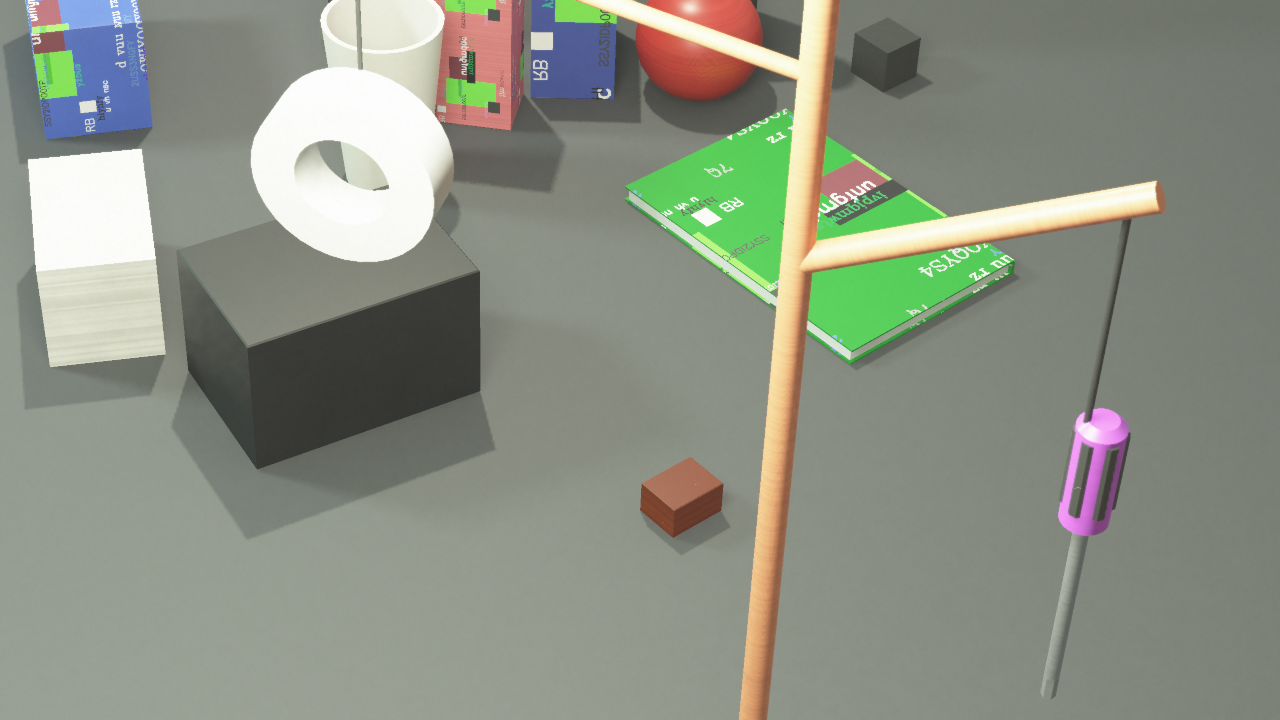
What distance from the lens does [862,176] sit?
4.794ft

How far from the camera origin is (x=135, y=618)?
1194 mm

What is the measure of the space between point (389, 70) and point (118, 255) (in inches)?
7.20

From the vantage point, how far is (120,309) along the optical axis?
131.2cm

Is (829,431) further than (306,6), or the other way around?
(306,6)

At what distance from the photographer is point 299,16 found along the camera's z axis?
1.58 metres

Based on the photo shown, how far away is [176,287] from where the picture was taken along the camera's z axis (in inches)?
54.27

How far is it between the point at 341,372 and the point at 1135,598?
1.298 feet

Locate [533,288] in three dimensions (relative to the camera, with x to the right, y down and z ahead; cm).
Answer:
(-5.7, -3.8, 138.9)

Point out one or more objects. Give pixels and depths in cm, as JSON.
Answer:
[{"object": "box", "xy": [89, 66], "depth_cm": 145.1}]

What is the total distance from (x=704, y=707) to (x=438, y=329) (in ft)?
0.80

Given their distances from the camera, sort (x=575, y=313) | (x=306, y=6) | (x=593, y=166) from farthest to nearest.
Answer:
(x=306, y=6) → (x=593, y=166) → (x=575, y=313)

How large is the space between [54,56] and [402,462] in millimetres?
342

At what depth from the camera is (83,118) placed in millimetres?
1472

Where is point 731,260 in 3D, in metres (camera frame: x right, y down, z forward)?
(0.049, -0.054, 1.398)

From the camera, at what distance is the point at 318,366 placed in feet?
4.11

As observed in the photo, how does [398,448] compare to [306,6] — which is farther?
[306,6]

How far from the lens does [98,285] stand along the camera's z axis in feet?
4.26
